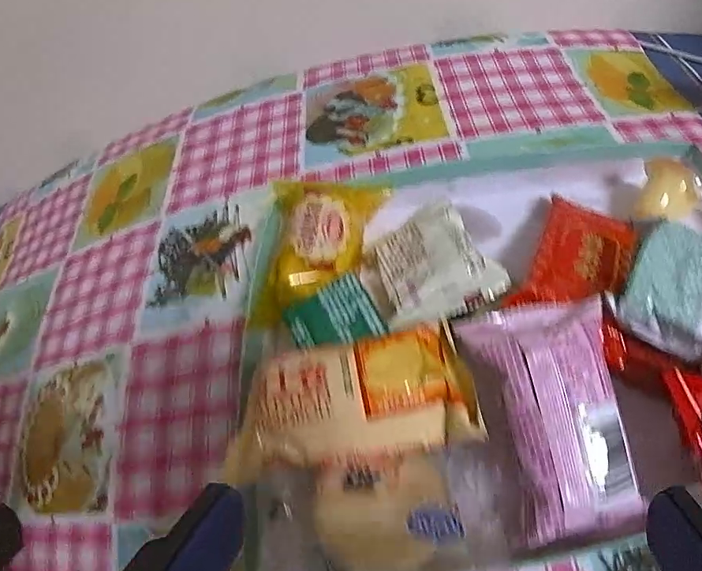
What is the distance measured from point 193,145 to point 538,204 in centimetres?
31.8

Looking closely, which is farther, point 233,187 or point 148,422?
point 233,187

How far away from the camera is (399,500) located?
0.15 metres

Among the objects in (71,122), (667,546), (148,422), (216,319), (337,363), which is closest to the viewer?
(667,546)

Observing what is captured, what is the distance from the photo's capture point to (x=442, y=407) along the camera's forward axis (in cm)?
16.5

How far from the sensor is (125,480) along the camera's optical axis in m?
0.25

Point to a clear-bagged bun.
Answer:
[386, 516]

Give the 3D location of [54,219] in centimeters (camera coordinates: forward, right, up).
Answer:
(46.0, -33.0, 8.0)

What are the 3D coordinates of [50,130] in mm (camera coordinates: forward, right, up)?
(494, -375, 197)

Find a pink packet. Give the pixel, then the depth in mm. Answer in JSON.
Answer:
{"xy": [560, 405], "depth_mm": 163}

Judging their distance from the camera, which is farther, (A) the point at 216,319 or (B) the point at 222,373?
(A) the point at 216,319

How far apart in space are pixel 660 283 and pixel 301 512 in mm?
173

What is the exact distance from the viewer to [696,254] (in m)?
0.18

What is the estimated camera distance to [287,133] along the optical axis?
1.327ft

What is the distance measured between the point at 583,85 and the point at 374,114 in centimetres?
18.3

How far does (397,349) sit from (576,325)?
0.236 ft

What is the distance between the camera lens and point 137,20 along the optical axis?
0.42 meters

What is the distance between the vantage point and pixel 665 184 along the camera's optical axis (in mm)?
233

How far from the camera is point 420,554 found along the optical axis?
0.477ft

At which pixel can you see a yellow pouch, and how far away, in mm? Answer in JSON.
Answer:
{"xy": [319, 231], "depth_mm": 253}
